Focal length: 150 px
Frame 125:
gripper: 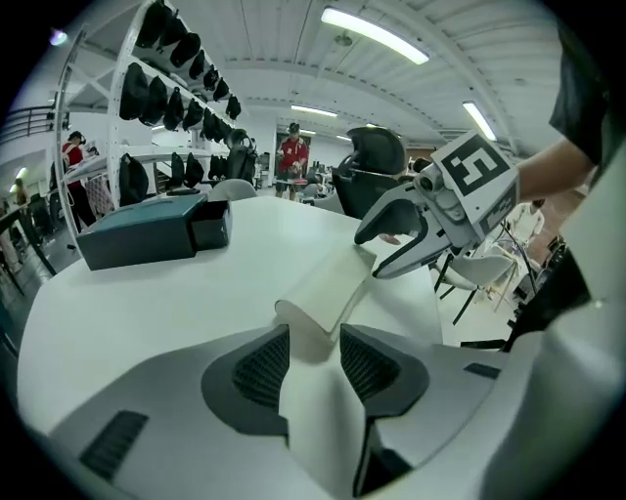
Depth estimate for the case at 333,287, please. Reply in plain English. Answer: In camera coordinates, the case at 333,287 has a depth of 0.144 m.
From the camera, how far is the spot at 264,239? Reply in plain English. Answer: The photo places the spot at 264,239 at a depth of 0.272 m.
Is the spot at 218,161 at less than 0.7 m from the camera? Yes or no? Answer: No.
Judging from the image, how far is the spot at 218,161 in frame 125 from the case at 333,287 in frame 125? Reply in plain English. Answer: The actual distance between the spot at 218,161 in frame 125 and the case at 333,287 in frame 125 is close to 1.770 m.
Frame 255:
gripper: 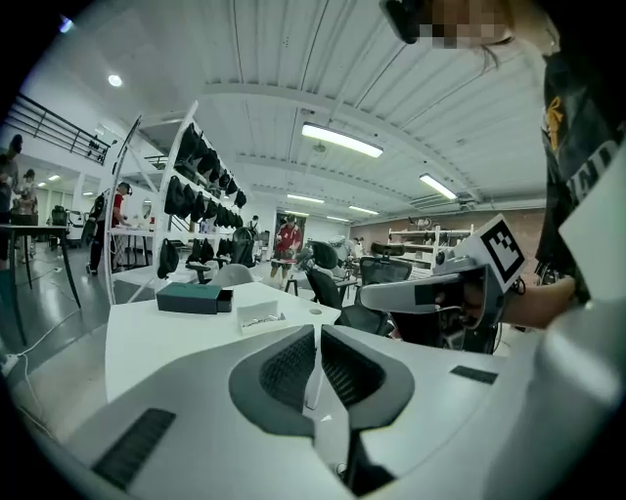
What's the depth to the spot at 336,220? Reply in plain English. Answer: The estimated depth of the spot at 336,220 from the camera is 4.876 m.
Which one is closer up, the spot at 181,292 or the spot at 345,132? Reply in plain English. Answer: From the camera's viewpoint, the closer of the spot at 181,292 and the spot at 345,132 is the spot at 181,292.
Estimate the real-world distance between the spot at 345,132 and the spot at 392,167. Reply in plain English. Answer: Measured point to point, the spot at 345,132 and the spot at 392,167 are 1.360 m apart.
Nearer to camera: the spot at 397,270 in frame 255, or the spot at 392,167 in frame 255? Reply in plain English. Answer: In the comparison between the spot at 397,270 in frame 255 and the spot at 392,167 in frame 255, the closer to the camera is the spot at 397,270 in frame 255.
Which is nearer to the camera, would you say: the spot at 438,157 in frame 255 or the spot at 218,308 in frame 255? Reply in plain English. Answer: Between the spot at 438,157 in frame 255 and the spot at 218,308 in frame 255, the lens is nearest to the spot at 218,308 in frame 255.
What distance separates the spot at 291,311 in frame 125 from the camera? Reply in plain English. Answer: Along the camera's viewing axis, the spot at 291,311 in frame 125 is 0.124 m out.
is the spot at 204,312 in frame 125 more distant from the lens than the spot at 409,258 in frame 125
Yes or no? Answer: No.
